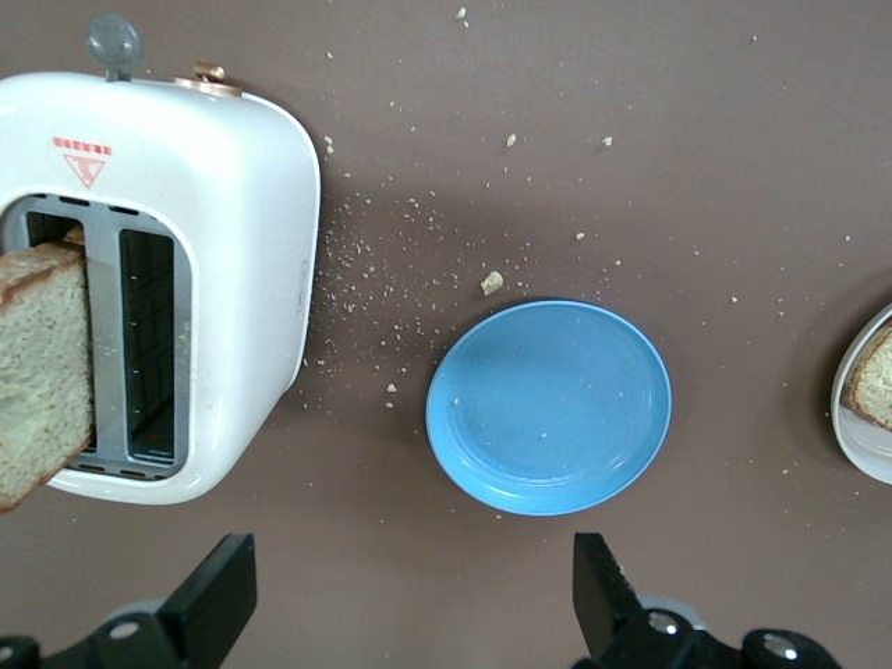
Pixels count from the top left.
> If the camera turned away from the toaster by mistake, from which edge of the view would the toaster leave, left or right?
left
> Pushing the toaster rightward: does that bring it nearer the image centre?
yes
